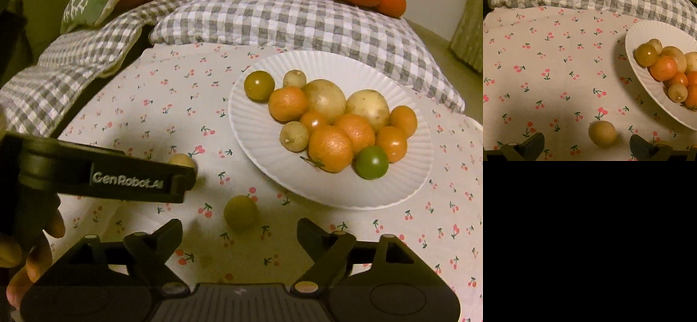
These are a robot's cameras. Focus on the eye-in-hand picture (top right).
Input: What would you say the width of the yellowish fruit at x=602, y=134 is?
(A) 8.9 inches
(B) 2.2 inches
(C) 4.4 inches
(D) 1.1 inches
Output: D
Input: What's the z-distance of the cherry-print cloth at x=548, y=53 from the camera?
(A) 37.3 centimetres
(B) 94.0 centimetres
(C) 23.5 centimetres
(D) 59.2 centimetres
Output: C
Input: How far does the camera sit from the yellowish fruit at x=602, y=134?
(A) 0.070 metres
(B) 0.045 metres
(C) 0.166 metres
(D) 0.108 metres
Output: C
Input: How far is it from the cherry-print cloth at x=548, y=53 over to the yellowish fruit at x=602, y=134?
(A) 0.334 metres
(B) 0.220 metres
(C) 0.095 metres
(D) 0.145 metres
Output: D
